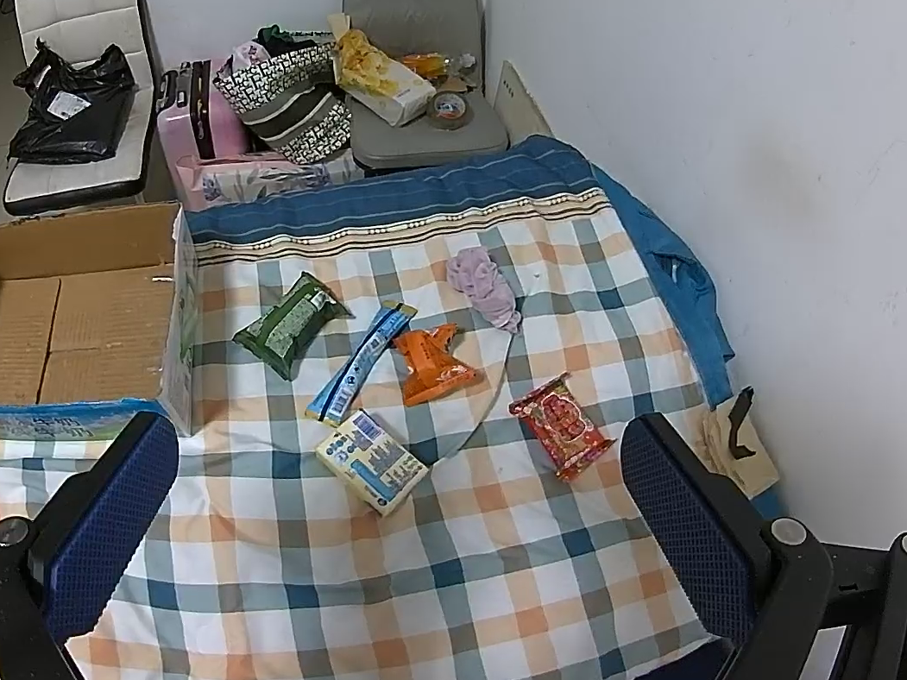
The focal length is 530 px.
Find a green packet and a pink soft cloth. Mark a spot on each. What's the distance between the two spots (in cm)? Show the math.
Green packet: at (288, 323), depth ~ 58.2 cm
Pink soft cloth: at (484, 286), depth ~ 62.5 cm
Difference in the image plane ~ 22.8 cm
Depth difference = 62.5 - 58.2 = 4.3 cm
Straight-line distance = sqrt(difference in the image plane**2 + depth difference**2) = sqrt(22.8**2 + 4.3**2) = 23.2 cm
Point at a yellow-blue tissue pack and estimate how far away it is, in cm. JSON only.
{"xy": [372, 461], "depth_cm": 48.6}
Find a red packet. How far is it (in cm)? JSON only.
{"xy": [563, 426], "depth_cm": 55.4}
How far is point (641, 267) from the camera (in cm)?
66.1
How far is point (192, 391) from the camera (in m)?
0.54
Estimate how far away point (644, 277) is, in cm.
65.4
